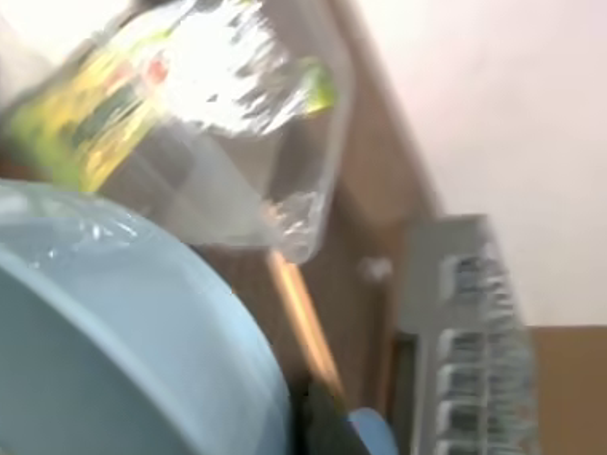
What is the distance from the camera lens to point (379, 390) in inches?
21.54

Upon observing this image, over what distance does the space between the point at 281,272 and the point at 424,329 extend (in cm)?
27.6

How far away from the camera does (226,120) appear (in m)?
0.25

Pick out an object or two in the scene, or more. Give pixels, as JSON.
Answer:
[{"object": "cup", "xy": [91, 334]}]

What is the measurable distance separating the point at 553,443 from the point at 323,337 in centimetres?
86.5

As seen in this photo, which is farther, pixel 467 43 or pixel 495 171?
pixel 495 171

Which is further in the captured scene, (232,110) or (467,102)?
(467,102)

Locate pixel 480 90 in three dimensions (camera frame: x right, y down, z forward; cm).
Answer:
(22.3, -17.5, 66.4)

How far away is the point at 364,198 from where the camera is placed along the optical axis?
0.57 meters

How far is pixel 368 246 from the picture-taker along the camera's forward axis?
55.5cm

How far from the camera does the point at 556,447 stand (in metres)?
1.05

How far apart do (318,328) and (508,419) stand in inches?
20.53

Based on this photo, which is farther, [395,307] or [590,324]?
[590,324]

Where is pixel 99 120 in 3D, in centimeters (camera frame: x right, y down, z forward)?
(-9.0, -4.7, 22.5)

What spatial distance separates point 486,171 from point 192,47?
0.64 meters

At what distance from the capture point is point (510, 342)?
0.87m

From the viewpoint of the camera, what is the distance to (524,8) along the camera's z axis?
56.2 centimetres

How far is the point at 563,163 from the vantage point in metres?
0.75
